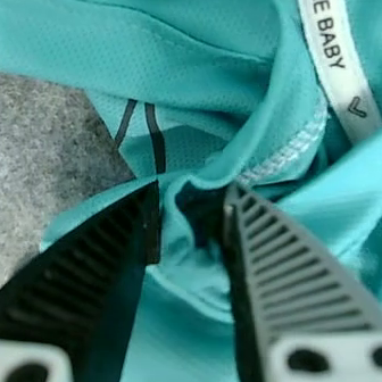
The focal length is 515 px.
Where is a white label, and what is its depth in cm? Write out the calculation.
Location: (329, 18)
Endpoints: (303, 19), (345, 8)
Apparent span = √((345 − 303)² + (19 − 8)²) = 43 px
Actual span ≈ 1.0 cm
Depth = focal length × actual span ÷ apparent span = 515 × 1.0 ÷ 43 = 12.0 cm
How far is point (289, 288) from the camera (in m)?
0.09
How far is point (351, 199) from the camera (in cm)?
13.1
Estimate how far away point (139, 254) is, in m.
0.11
